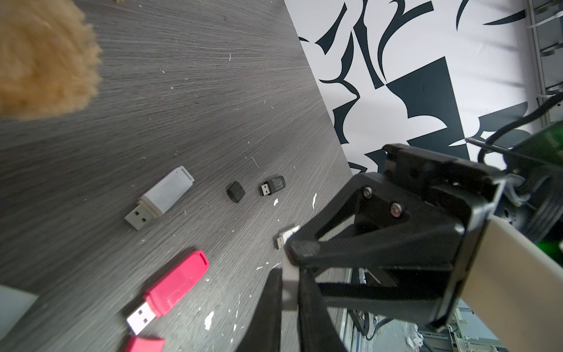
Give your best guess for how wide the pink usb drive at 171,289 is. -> 1.9 centimeters
